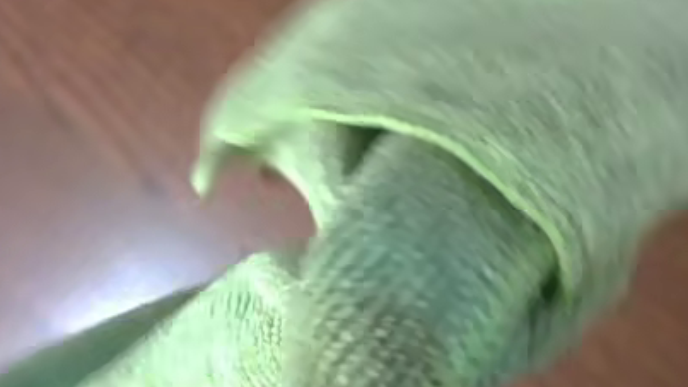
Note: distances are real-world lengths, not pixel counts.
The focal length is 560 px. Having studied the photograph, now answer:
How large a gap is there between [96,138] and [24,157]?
0.053 metres

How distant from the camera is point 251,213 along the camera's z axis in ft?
1.175

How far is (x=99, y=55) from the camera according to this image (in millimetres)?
379

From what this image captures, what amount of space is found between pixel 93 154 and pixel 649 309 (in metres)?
0.369

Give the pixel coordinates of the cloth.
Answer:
(501,190)

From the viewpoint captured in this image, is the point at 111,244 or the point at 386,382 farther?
the point at 111,244

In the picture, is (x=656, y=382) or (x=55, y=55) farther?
(x=55, y=55)

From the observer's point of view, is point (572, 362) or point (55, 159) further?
point (55, 159)

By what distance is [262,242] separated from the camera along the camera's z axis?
1.162ft

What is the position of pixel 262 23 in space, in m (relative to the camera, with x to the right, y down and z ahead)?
(-0.054, -0.113, 0.367)

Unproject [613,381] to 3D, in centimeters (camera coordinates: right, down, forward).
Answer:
(16.2, 11.3, 32.8)

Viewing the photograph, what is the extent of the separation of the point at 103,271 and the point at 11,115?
5.03 inches

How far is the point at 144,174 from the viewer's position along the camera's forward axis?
37.0 centimetres

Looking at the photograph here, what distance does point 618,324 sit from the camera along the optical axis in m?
0.330

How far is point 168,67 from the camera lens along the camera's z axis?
1.222 ft

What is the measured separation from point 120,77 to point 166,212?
9.7 centimetres

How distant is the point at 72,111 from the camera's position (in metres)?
0.379

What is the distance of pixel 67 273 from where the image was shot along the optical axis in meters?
0.372
